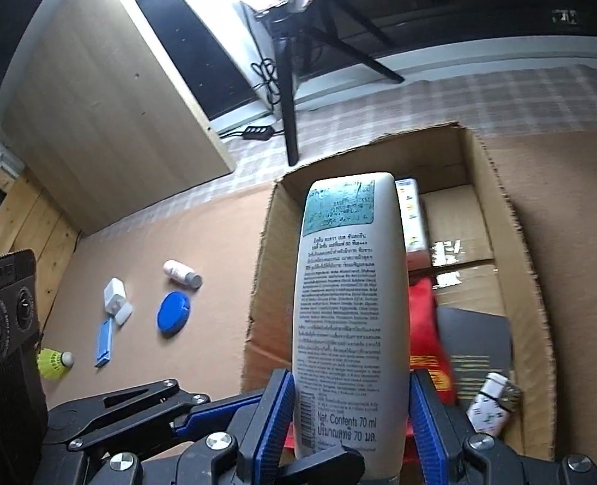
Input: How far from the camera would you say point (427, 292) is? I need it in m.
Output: 0.202 metres.
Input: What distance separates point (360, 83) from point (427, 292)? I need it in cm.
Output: It comes to 35.7 centimetres.
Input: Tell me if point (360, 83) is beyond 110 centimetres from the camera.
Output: no
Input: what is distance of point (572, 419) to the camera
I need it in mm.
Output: Roughly 125 millimetres from the viewpoint.
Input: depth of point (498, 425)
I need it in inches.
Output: Point (498, 425) sits about 5.4 inches away.
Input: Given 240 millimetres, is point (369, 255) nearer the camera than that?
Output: yes
